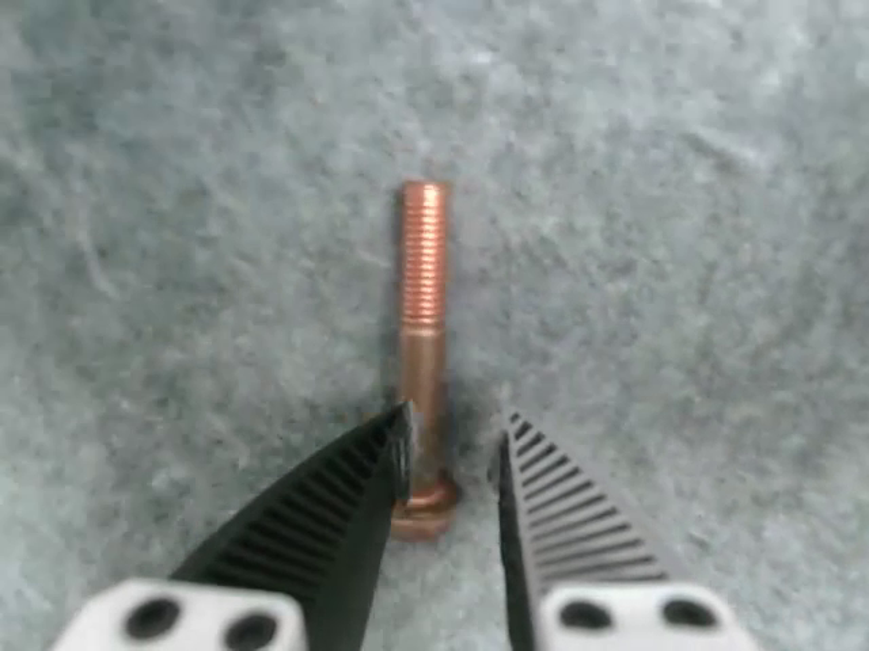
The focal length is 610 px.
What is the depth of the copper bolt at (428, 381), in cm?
12.7
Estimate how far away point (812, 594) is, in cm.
13.1
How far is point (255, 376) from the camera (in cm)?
14.0
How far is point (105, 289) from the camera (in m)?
0.14
